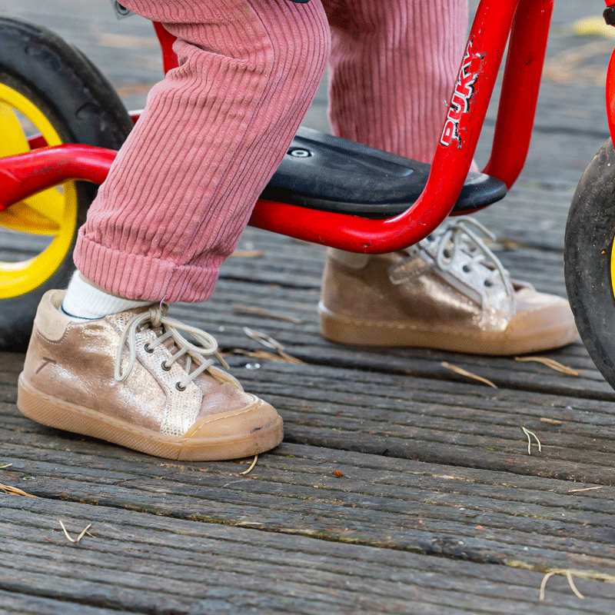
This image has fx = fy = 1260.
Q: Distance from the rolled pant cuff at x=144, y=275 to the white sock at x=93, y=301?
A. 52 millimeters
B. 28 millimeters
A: A.
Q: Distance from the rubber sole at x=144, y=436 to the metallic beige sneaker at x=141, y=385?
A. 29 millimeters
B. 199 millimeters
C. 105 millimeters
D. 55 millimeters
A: A.
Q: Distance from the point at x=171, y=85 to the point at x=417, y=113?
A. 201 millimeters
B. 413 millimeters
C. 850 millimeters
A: A.
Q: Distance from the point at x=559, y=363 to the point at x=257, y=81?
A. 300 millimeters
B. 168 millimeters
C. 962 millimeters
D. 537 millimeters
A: A.
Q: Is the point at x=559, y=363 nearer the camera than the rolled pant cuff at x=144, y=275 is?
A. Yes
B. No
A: B.
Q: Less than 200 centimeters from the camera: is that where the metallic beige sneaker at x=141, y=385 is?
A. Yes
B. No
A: A.
